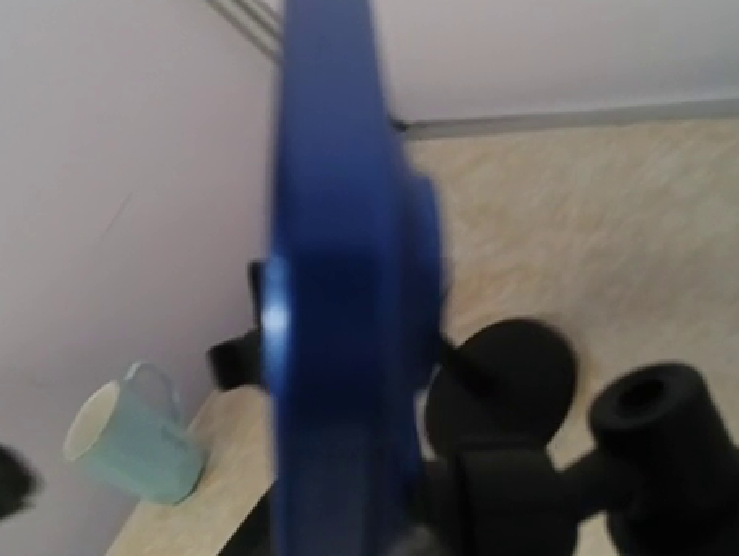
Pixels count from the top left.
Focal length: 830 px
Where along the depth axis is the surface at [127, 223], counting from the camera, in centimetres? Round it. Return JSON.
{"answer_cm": 83}
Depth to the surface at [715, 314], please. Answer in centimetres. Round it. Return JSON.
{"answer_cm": 45}
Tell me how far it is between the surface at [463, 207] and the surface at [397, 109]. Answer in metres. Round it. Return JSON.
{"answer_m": 0.25}
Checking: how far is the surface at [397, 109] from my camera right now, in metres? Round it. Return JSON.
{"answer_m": 0.91}
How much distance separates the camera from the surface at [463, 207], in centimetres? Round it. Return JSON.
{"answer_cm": 70}
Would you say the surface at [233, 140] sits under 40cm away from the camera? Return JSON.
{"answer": false}
